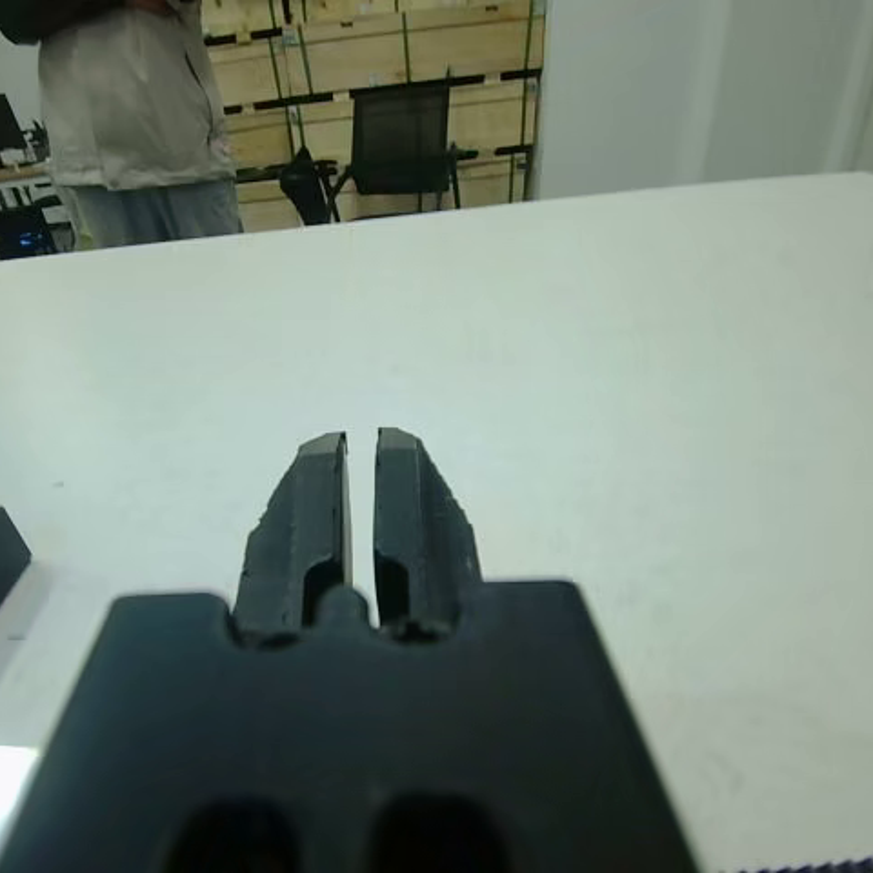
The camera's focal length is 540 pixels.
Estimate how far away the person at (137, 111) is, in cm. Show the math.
Real span ~ 38.6 cm
Endpoints: (47, 129), (218, 96)
Span in pixels = sqrt((218 - 47)**2 + (129 - 96)**2) = 174 px
Distance from the camera = focal length * real span / span in pixels = 540 * 38.6 / 174 = 119.8 cm
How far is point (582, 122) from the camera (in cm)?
221.4
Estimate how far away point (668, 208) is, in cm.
50.6
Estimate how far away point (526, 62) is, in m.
2.259
